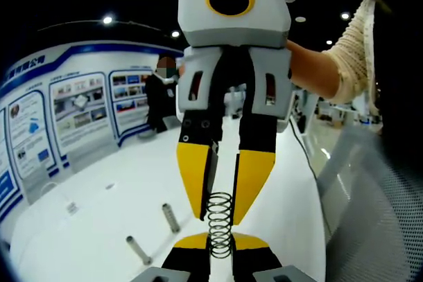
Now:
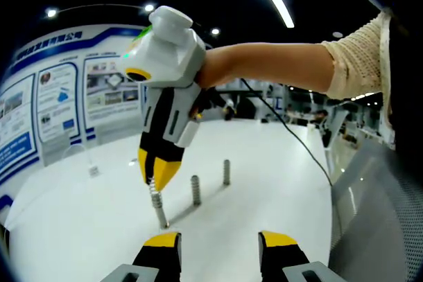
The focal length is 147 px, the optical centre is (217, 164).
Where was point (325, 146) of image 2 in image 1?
[302, 132]
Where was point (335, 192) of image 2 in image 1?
[321, 185]
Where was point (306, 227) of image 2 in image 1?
[296, 233]
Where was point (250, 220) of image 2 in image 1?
hidden
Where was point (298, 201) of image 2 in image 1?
[283, 204]
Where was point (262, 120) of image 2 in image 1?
[233, 117]
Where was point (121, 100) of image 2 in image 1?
[90, 120]
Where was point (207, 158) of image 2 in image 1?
hidden
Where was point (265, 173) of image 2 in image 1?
hidden
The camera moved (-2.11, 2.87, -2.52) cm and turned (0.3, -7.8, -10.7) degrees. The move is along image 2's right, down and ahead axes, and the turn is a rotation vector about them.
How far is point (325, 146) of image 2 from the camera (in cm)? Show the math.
In image 1: (302, 132)
Lens distortion: too large to triangulate
Estimated depth: about 91.9 cm
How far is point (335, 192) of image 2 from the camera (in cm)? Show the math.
In image 1: (321, 185)
Lens distortion: too large to triangulate
Estimated depth: about 27.8 cm
